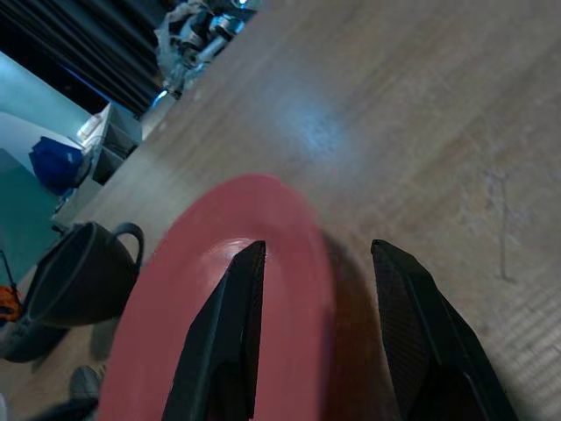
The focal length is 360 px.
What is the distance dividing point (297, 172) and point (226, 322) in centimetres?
18.7

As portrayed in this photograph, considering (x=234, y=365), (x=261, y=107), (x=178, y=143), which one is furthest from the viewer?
(x=178, y=143)

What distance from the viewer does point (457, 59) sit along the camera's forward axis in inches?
8.08

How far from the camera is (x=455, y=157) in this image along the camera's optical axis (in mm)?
168

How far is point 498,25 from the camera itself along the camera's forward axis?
0.198 meters

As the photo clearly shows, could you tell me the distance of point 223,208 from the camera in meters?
0.228

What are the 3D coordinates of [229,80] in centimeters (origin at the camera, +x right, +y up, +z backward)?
(-7.2, 17.9, -49.4)

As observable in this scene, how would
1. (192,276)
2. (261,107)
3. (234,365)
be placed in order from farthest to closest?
(261,107) > (192,276) > (234,365)

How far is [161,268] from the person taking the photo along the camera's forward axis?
9.97 inches

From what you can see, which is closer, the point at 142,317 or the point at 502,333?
the point at 502,333

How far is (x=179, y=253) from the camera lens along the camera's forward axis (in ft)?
0.816

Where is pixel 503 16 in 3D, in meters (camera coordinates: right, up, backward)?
(0.124, 0.108, -0.200)

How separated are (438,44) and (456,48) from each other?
1.7cm

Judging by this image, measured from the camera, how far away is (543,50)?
0.169 m

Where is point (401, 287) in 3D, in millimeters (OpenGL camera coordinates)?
(28, -18, -83)

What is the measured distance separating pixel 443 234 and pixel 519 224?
0.027 meters

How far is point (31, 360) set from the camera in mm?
402

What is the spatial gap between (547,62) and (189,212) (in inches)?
8.42

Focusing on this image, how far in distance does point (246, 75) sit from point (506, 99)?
13.49 inches

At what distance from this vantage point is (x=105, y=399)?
21.8 centimetres

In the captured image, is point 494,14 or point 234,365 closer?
point 234,365
